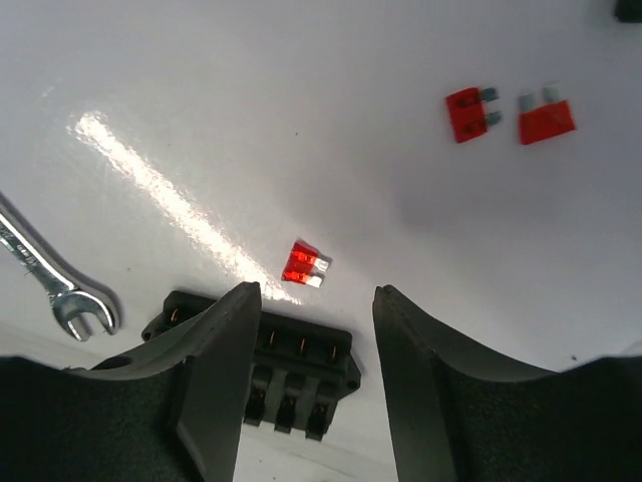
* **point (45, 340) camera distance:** 0.219 metres
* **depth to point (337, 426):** 0.223 metres
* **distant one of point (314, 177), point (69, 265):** point (69, 265)
